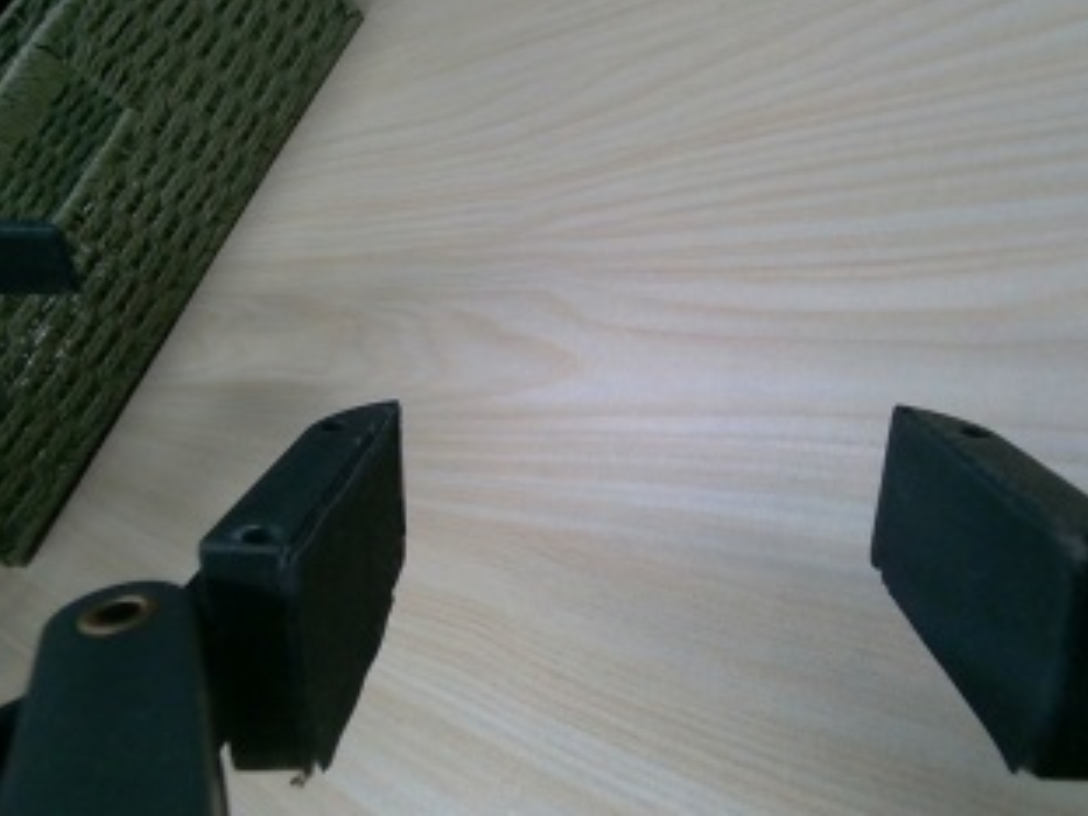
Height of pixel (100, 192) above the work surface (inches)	2.6
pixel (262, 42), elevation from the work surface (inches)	1.6
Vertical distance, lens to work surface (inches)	6.2
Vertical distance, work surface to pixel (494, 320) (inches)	0.0
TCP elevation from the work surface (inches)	2.8
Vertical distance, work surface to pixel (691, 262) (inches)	0.0
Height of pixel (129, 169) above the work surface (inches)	2.4
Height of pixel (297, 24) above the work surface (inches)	1.2
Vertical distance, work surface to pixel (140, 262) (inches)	1.2
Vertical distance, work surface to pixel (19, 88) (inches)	4.6
